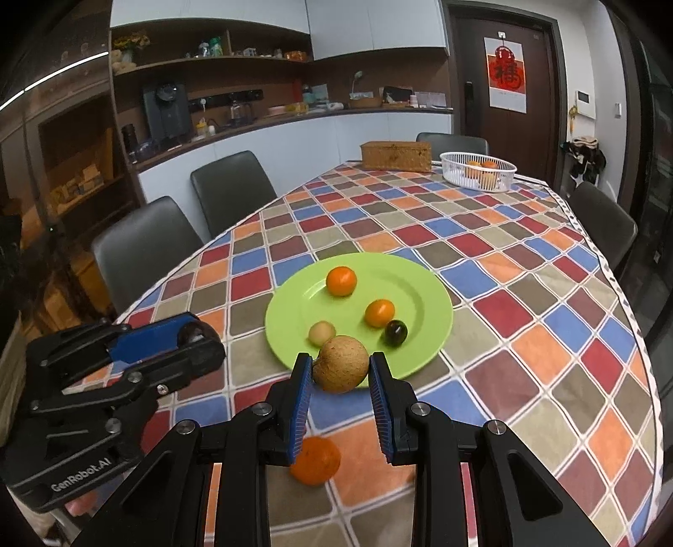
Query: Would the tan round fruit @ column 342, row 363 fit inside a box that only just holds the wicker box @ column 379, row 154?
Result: yes
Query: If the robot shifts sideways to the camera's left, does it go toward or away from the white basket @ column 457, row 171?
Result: away from
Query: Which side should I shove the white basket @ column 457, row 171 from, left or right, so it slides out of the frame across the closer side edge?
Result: left
